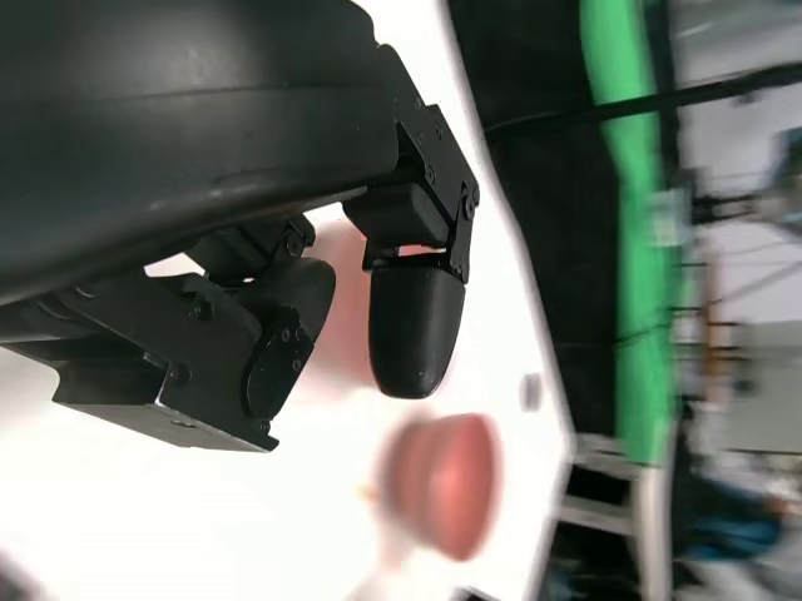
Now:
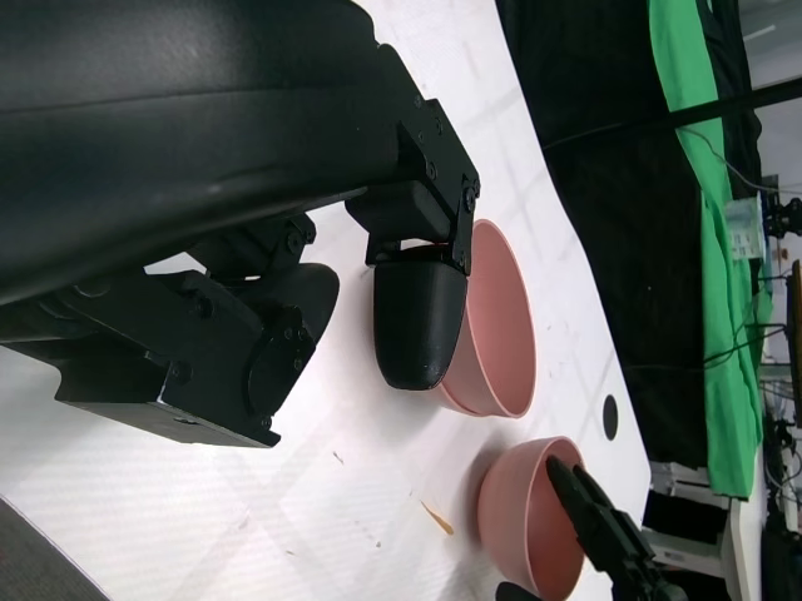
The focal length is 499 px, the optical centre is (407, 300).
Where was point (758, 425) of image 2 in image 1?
[664, 399]
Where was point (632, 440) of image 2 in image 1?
[553, 412]
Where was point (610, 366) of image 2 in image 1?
[533, 344]
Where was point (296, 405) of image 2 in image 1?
hidden
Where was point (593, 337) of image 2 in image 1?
[517, 318]
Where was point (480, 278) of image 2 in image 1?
hidden
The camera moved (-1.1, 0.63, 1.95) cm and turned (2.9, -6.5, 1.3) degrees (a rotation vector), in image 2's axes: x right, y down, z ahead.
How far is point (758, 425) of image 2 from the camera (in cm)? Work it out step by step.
Same point in image 1: (664, 399)
Lens distortion: small
With the camera's turn undone = (664, 399) rotated by (-2.9, 6.5, -1.3) degrees = (747, 426)
Parallax in x = 747 − 758 = -11 px
Pixels from centre = 747 − 407 = 340 px
Depth = (focal length × move right − pixels from centre × move ahead) / parallax = (499 × (-1.1) − 340 × 1.95) / (-11) = (-548.9 − 663) / (-11) = -1211.9 / (-11) = 110.2 cm
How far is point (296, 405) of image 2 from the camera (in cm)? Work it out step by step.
Same point in image 1: hidden, so can't triangulate
Depth ≈ 25.9 cm
